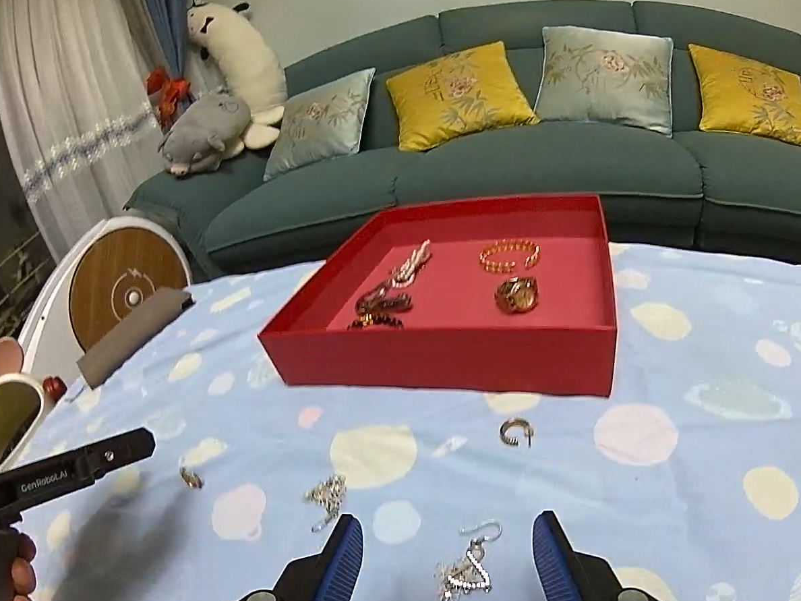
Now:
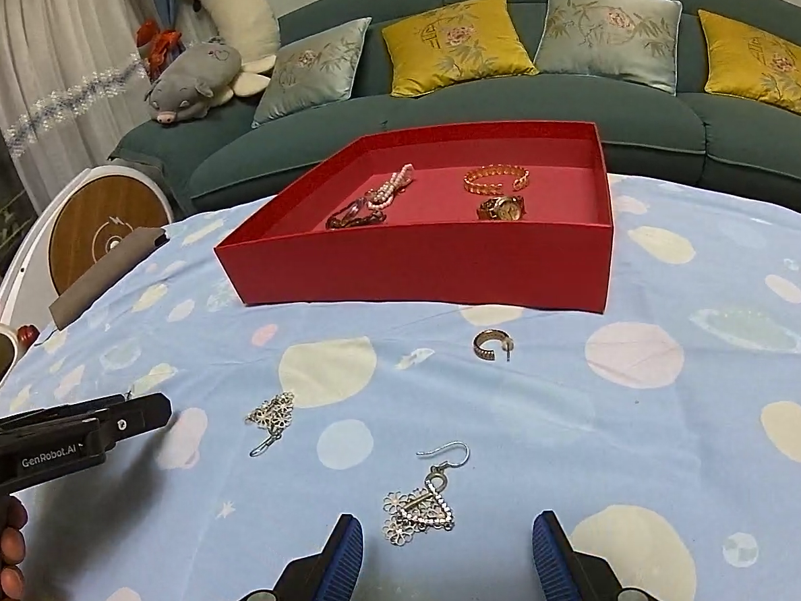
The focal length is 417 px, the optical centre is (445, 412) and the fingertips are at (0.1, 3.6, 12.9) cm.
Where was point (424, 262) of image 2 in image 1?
[453, 360]
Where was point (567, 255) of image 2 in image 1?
[576, 349]
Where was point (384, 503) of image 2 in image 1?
[434, 572]
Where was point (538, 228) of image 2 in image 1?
[551, 331]
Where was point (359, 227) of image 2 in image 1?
[389, 318]
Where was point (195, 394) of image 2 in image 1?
[250, 471]
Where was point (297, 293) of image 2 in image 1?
[335, 377]
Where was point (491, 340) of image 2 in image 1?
[515, 428]
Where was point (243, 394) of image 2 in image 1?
[298, 474]
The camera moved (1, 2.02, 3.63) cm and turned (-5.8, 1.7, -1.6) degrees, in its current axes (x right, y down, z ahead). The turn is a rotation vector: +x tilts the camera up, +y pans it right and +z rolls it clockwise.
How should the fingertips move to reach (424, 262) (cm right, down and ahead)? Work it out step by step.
In image 1: (453, 360)
Lens distortion: too large to triangulate
Depth: about 20.0 cm
Right of the camera: about -1.1 cm
Down from the camera: about -7.5 cm
From the fingertips = (right, down, depth) - fingertips = (-1.1, -7.5, 20.0) - (0.1, 3.6, 12.9) = (-1.2, -11.1, 7.1) cm
Would the fingertips close on that exact spot? no
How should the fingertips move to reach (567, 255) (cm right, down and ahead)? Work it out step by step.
In image 1: (576, 349)
Lens distortion: too large to triangulate
Depth: about 17.4 cm
Right of the camera: about 5.5 cm
Down from the camera: about -7.1 cm
From the fingertips = (right, down, depth) - fingertips = (5.5, -7.1, 17.4) - (0.1, 3.6, 12.9) = (5.4, -10.7, 4.5) cm
Would the fingertips close on that exact spot? no
